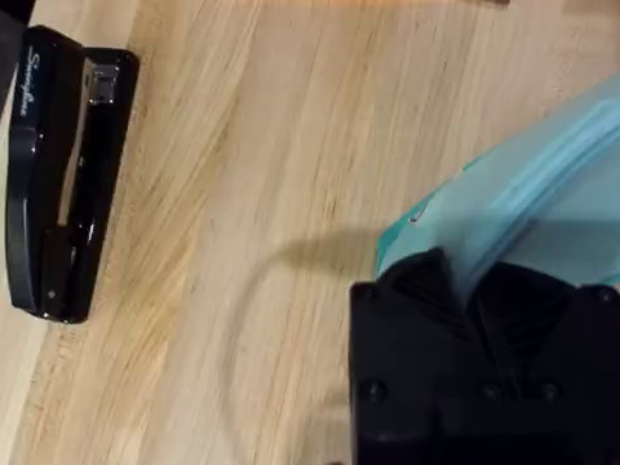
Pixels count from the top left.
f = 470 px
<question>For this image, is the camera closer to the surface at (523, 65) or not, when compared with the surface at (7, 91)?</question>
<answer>yes</answer>
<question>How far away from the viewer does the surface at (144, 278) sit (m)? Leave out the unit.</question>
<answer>0.317</answer>
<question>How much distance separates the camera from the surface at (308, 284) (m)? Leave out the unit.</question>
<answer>0.284</answer>
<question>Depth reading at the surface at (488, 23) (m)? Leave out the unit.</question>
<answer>0.273</answer>
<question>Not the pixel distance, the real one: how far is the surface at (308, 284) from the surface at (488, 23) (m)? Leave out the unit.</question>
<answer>0.188</answer>
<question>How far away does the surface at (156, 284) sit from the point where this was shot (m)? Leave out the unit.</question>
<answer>0.313</answer>
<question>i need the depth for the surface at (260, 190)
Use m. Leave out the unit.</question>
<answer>0.301</answer>
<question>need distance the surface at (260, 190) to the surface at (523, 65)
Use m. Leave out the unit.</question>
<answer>0.173</answer>
